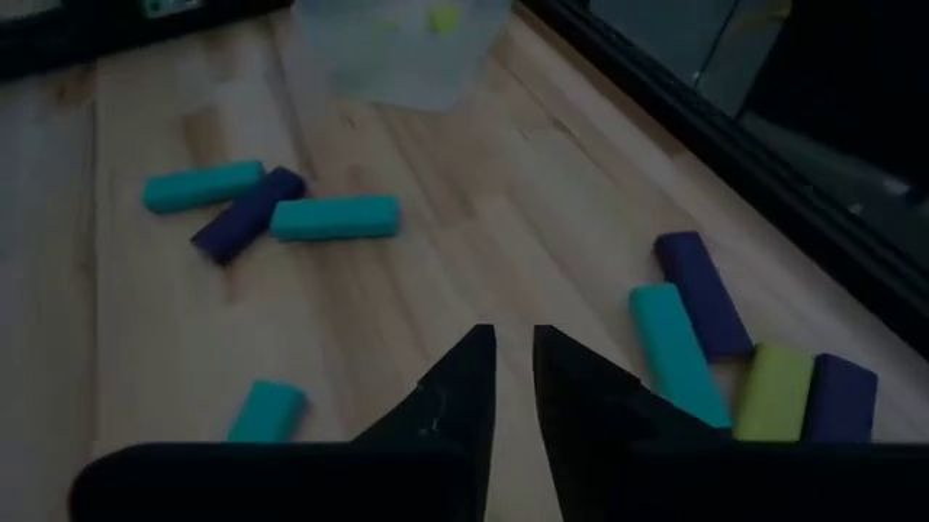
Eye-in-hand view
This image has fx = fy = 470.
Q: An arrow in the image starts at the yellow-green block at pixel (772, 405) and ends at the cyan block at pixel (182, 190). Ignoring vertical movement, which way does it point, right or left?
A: Left.
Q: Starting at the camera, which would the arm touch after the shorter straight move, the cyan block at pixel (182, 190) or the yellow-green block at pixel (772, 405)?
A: The yellow-green block.
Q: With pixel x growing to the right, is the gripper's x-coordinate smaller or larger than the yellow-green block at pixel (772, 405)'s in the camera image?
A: Smaller.
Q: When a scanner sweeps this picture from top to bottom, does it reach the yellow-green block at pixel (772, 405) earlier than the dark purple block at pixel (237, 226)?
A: No.
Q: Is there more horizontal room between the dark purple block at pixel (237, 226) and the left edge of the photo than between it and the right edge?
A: No.
